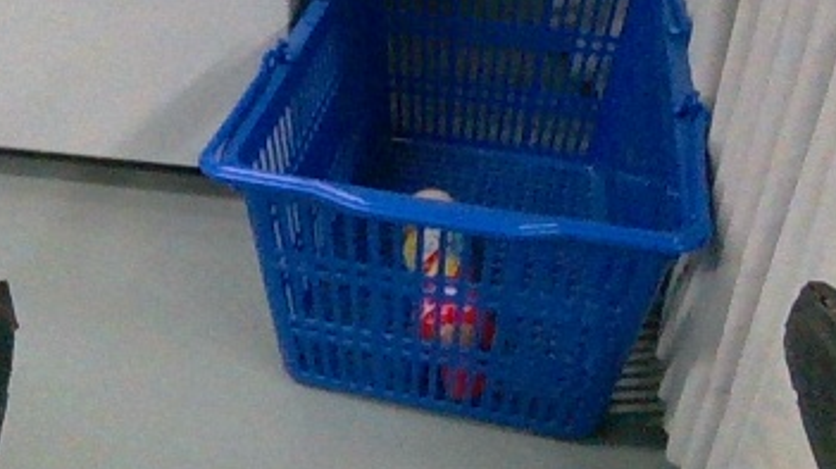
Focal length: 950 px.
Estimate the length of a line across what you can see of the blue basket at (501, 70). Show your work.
Real span ≈ 33.3 cm
Edge pixels: (215, 139), (708, 210)
Span in the image = √((708 − 215)² + (210 − 139)²) = 498 px
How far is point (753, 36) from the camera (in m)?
0.584
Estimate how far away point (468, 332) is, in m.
0.708
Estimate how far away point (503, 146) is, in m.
1.050
